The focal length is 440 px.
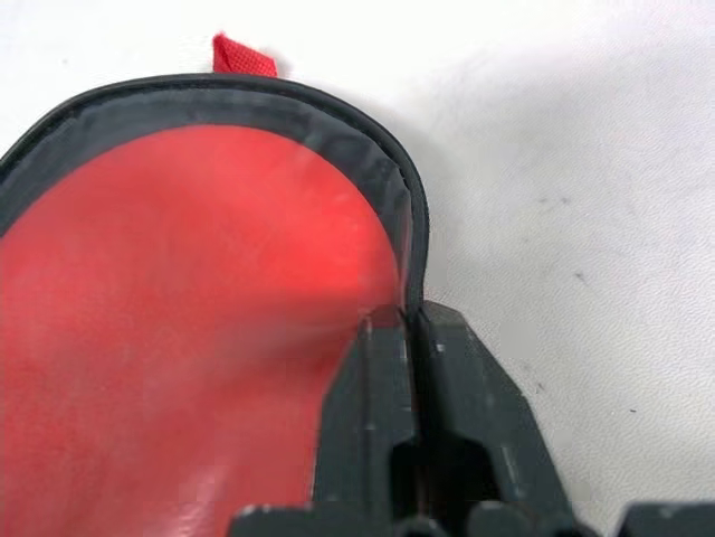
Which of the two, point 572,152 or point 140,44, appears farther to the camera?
point 140,44

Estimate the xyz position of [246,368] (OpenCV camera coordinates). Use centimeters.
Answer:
(-2.5, 2.4, 10.7)

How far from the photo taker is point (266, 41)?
166 mm

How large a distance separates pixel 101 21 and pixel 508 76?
0.580 feet

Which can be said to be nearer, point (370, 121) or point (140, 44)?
point (370, 121)

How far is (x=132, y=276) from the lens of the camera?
0.12 m

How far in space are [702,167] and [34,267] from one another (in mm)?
192

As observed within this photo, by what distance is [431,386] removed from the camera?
7.0 cm

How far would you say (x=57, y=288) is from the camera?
12.7cm

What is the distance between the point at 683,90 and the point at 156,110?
0.16m

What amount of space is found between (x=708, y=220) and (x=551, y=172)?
4.0 cm

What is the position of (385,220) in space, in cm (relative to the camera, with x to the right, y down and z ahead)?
(0.9, -1.2, 11.1)

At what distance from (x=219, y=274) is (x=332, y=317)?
3.4 cm

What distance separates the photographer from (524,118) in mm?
132

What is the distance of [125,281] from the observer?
123 millimetres

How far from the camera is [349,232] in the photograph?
0.11 meters

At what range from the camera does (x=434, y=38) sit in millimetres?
151

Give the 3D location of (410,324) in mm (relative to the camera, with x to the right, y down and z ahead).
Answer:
(12, 11, 88)

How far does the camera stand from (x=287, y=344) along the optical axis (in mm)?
107

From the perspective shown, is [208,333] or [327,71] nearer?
[208,333]

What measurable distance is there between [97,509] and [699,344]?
0.14 metres
